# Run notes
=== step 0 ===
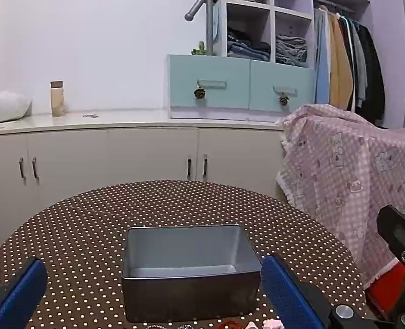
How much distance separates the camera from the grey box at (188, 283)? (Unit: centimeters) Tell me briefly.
The camera is 23.0 cm from the grey box at (188, 283).
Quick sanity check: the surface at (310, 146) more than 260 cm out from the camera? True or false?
false
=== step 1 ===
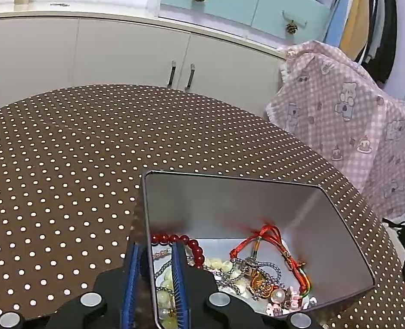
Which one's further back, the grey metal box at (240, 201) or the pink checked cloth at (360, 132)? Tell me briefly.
The pink checked cloth is the more distant one.
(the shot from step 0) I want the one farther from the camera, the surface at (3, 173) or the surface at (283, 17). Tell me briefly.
The surface at (283, 17) is further.
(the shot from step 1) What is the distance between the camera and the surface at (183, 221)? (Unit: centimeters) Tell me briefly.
About 18.2 cm from the camera.
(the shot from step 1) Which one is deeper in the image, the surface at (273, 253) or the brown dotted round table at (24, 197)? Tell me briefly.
The surface at (273, 253).
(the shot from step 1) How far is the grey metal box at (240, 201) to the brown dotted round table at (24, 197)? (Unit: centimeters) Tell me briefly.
Approximately 16.7 cm.
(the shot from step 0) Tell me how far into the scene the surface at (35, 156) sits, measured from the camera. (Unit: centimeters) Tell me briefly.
About 98.6 cm from the camera.
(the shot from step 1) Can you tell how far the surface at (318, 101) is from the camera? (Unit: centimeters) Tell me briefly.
Around 91.4 cm.
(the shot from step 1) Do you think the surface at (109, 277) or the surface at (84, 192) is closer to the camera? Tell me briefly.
the surface at (109, 277)
